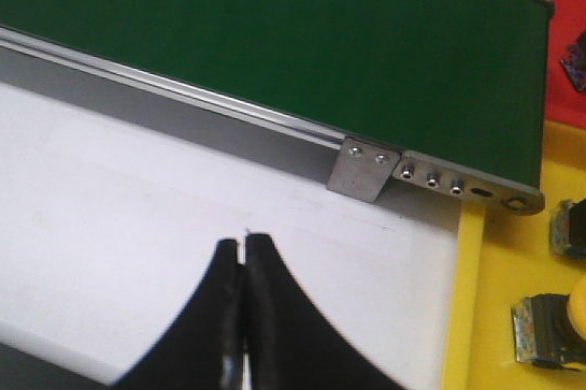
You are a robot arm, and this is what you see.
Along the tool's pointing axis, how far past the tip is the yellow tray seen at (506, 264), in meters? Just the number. 0.194
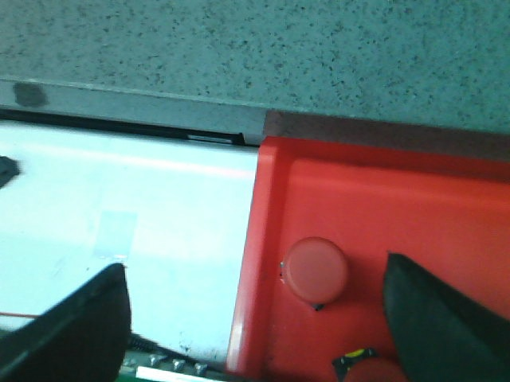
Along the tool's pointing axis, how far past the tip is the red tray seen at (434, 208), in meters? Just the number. 0.182
